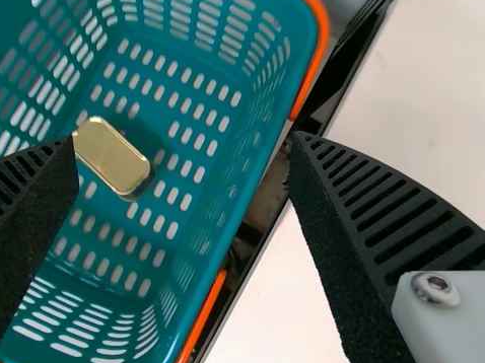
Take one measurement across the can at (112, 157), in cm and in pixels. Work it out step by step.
True span ≈ 5.1 cm
Endpoints: (96, 175), (127, 141)
Span in pixels = √((127 − 96)² + (175 − 141)²) = 46 px
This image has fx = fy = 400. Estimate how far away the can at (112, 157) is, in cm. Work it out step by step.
Depth = focal length × true span ÷ span in pixels = 400 × 5.1 ÷ 46 = 44.3 cm
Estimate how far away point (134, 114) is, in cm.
49.8
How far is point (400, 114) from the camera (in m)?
0.280
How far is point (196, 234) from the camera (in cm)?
37.3
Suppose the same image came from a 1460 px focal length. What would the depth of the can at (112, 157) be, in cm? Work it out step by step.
Depth = focal length × true span ÷ span in pixels = 1460 × 5.1 ÷ 46 = 161.9 cm
